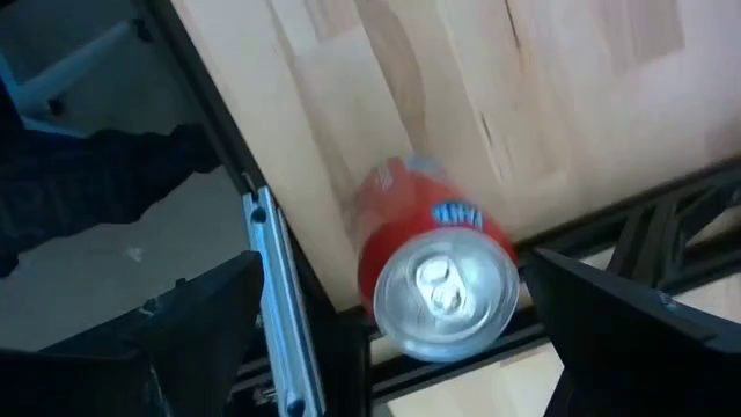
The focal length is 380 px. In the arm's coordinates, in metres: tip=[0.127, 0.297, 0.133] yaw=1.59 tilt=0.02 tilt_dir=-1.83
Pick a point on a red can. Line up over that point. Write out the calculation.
Red can: pixel (434, 278)
Spot straight below the gripper: (397, 224)
Offset right in the image ≈ 0.014 m
Offset up in the image ≈ -0.016 m
Image right, in the arm's axes = (cos(yaw), sin(yaw)) = (cos(1.59), sin(1.59)) = (-0.019, 1.000)
Image up, in the arm's axes = (-sin(yaw), cos(yaw)) = (-1.000, -0.019)
Move = offset right × image right + offset up × image up = 0.014 × (-0.019, 1.000) + (-0.016) × (-1.000, -0.019) = (0.016, 0.014) m
New position = tip + move = (0.127, 0.297) + (0.016, 0.014) = (0.143, 0.311) m
Length of the move = √(0.016² + 0.014²) = 0.021 m
Already lined up (within 0.02 m)? 0.021 ≥ 0.02, so no
